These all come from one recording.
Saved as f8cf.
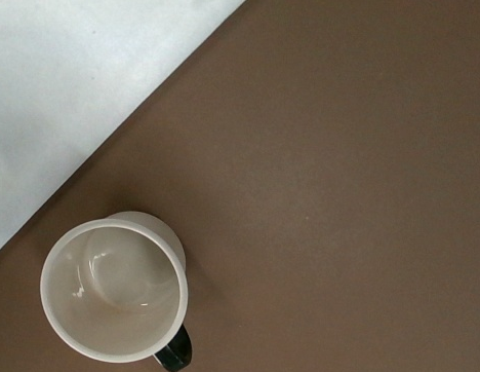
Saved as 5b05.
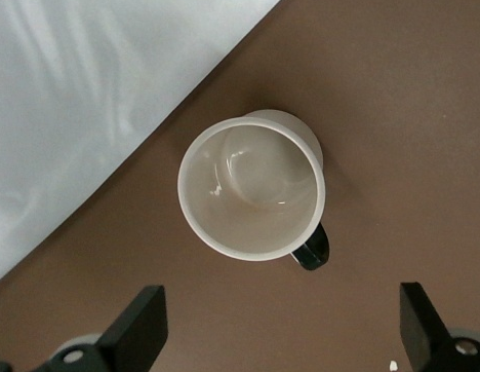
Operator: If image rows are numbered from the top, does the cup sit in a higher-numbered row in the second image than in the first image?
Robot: no
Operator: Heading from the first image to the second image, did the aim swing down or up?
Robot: down
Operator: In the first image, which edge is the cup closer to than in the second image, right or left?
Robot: left
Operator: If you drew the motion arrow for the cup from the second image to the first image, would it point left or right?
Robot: left
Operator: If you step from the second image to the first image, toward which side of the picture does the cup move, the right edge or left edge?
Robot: left edge
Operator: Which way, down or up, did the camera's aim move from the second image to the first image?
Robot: up
